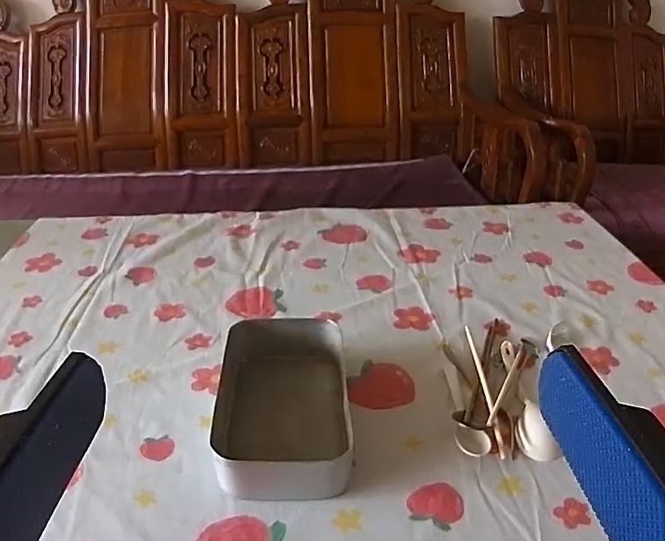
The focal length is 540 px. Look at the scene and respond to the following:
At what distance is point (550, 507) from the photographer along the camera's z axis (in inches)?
16.63

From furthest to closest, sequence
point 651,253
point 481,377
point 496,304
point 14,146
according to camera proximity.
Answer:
point 14,146, point 651,253, point 496,304, point 481,377

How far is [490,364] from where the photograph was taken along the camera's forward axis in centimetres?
60.0

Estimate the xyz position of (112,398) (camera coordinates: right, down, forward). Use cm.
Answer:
(-23.9, 14.5, 54.6)

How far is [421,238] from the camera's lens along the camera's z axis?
895mm

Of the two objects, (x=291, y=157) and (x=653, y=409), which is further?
(x=291, y=157)

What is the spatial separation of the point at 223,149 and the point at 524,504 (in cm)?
137.0

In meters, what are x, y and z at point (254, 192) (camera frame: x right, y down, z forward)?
(-0.201, -0.199, 1.372)

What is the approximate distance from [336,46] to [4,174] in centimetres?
116.6

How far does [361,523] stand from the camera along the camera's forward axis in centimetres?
42.1

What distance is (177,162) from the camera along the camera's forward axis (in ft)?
5.151

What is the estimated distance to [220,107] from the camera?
153.0 centimetres

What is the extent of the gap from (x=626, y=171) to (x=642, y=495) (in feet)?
5.575

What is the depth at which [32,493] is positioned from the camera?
0.080 metres

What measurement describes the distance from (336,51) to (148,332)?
3.759ft

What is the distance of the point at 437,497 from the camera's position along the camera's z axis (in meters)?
0.443

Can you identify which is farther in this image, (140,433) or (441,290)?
(441,290)

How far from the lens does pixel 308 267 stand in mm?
813

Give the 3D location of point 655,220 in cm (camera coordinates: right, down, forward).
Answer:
(79.1, -9.9, 114.3)

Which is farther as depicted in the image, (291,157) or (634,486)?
(291,157)

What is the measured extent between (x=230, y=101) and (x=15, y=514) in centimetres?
157.0

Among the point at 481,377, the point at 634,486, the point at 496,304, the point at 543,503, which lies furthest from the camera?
the point at 496,304

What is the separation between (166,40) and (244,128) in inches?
14.46
